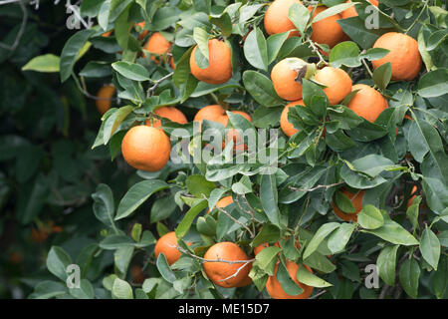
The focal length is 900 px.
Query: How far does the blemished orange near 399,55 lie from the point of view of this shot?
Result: The depth is 1.25 m.
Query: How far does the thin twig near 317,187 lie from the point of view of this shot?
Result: The depth is 1.22 m.
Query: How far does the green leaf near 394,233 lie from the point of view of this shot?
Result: The depth is 1.21 m.
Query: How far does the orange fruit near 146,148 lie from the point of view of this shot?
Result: The depth is 1.35 m.
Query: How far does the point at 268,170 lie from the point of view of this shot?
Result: The depth is 1.21 m.
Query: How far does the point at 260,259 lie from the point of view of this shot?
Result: The depth is 1.25 m.
